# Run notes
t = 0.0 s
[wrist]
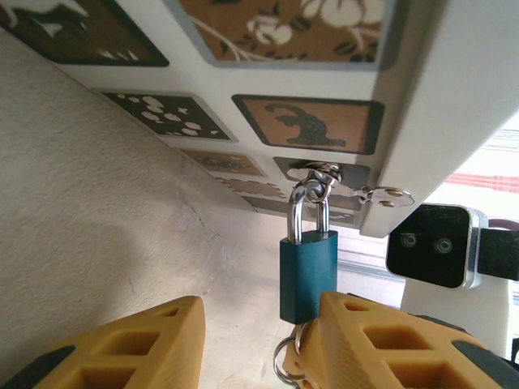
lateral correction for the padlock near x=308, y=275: right
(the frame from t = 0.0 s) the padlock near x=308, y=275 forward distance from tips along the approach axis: 0.6 cm
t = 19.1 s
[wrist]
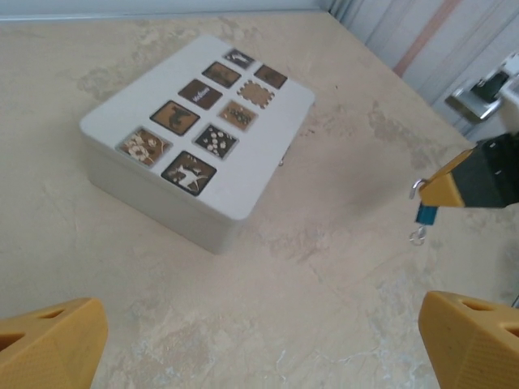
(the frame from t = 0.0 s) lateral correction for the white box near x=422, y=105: 2.4 cm right
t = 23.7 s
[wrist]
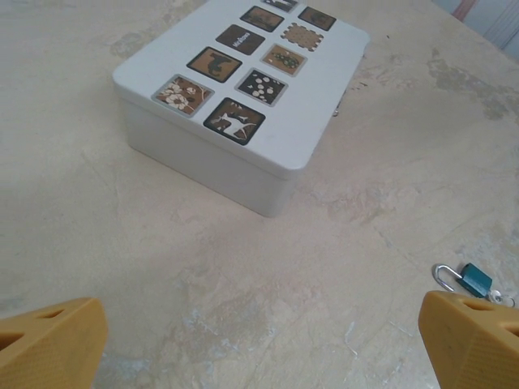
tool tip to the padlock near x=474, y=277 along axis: 17.6 cm
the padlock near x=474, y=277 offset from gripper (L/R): 20.9 cm right
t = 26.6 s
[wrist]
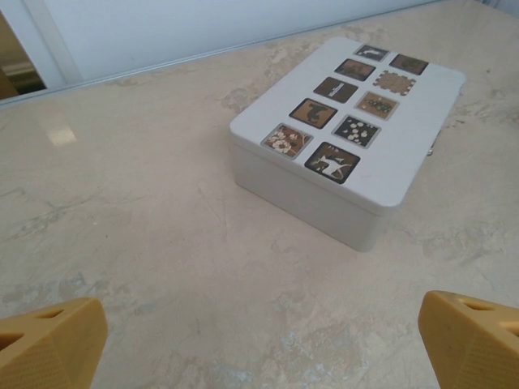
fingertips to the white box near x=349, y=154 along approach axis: 21.0 cm
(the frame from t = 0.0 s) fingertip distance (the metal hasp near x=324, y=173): 4.4 cm
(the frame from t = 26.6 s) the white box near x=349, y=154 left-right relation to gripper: right
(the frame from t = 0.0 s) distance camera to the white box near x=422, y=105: 4.9 cm
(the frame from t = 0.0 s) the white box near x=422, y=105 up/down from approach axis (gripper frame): 6.3 cm up
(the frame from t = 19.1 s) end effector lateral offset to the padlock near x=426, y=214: 16.6 cm right
